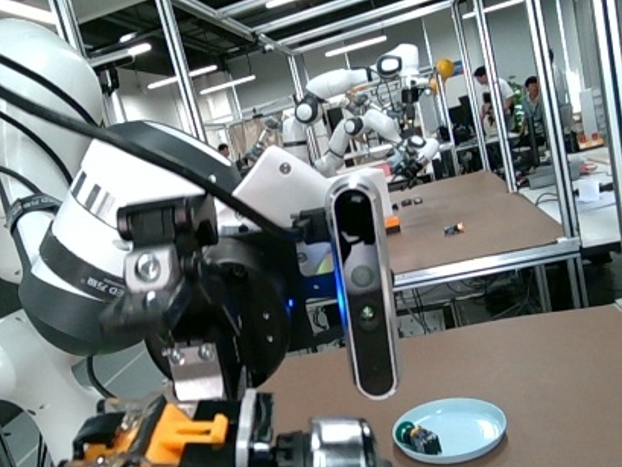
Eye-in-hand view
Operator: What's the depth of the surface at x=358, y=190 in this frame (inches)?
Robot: ~10.0 inches
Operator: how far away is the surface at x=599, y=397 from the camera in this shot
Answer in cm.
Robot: ~99.2 centimeters
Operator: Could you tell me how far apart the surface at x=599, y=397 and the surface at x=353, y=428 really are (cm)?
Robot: ~100.1 centimeters
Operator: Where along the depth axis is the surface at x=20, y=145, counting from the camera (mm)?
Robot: ~520 millimeters
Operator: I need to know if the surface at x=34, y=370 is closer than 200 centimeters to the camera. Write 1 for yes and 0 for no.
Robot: 1
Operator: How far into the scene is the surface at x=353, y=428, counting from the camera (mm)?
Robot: ~139 millimeters
